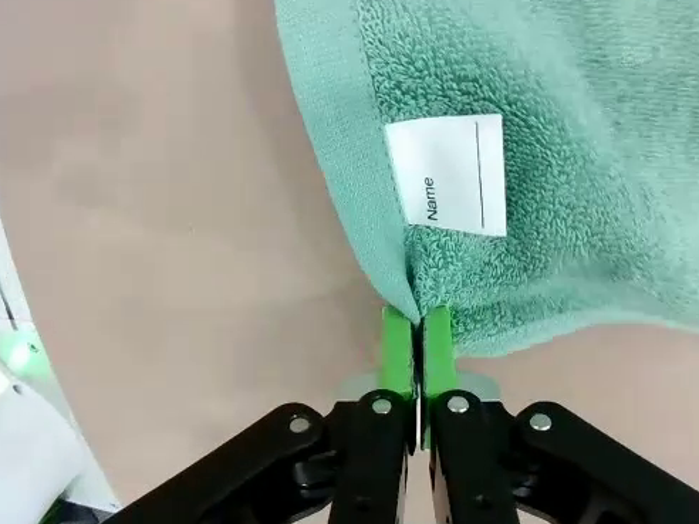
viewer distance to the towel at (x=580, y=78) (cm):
13.8
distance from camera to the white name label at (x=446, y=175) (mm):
135
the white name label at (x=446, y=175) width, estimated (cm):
2.9
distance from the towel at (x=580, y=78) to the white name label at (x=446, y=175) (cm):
4.9
